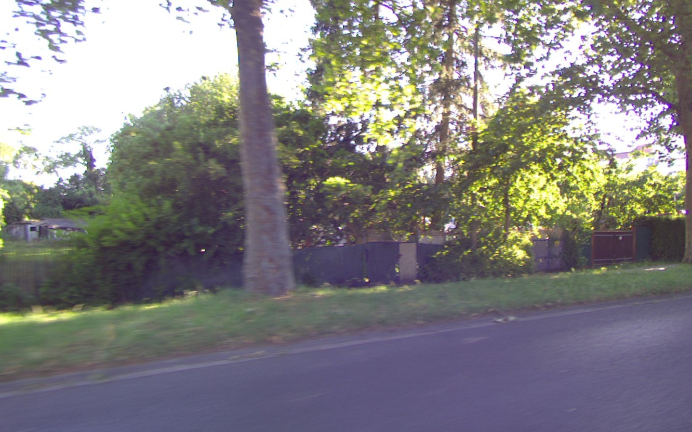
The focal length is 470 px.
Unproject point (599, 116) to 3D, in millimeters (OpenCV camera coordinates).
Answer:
(9194, -3465, 17723)

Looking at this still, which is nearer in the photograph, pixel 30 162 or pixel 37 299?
pixel 37 299

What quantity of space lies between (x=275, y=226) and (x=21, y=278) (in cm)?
766

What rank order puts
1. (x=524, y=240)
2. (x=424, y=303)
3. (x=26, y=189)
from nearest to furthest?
(x=424, y=303)
(x=524, y=240)
(x=26, y=189)

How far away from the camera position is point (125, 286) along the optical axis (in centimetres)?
1227

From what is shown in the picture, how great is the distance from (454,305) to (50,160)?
2049 inches

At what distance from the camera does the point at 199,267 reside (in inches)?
525

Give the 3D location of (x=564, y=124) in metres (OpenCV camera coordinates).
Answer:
(6.86, -2.79, 15.30)

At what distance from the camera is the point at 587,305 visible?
8.32 m

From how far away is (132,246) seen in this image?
11.8 metres

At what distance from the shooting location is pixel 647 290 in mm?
9771

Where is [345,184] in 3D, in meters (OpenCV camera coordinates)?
(-0.04, -0.98, 15.56)

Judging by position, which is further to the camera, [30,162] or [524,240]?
[30,162]

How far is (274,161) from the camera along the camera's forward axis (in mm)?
7396

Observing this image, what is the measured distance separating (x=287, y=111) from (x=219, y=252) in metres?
5.72

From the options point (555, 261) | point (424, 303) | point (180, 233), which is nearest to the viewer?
point (424, 303)

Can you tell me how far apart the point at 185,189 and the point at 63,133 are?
45804 millimetres

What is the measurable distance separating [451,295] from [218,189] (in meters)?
7.70

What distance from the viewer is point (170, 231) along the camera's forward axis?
481 inches

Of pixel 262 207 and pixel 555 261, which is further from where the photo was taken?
pixel 555 261

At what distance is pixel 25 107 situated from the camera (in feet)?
25.7

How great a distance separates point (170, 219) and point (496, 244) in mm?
12461

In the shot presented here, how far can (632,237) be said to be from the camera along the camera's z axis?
26585 mm
